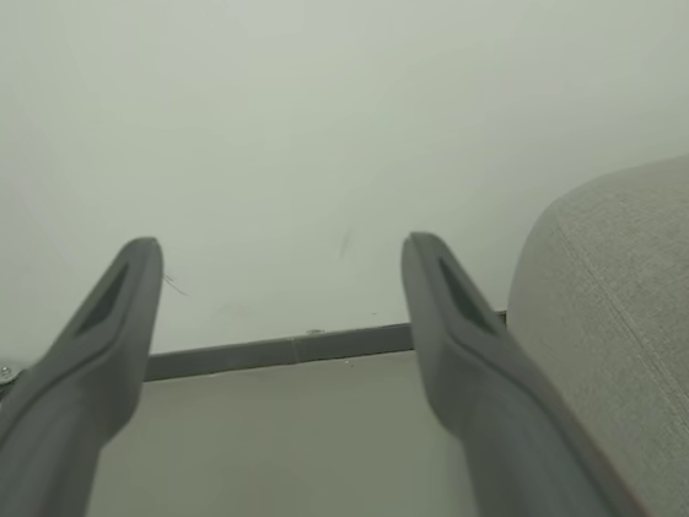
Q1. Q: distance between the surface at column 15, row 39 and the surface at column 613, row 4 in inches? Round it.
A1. Approximately 28 inches.

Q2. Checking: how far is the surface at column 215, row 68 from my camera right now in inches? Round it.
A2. I'd estimate 30 inches.

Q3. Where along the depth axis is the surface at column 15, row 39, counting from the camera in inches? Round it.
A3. Its depth is about 30 inches.

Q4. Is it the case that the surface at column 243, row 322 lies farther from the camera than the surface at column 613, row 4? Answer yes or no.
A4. yes

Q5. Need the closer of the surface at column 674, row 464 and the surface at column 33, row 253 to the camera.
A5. That's the surface at column 674, row 464.

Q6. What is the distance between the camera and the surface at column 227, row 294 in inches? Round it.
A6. Close to 37 inches.

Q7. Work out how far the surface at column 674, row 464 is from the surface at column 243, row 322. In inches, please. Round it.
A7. About 28 inches, straight-line.

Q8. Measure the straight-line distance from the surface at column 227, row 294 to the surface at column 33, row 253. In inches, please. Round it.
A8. Best guess: 12 inches.

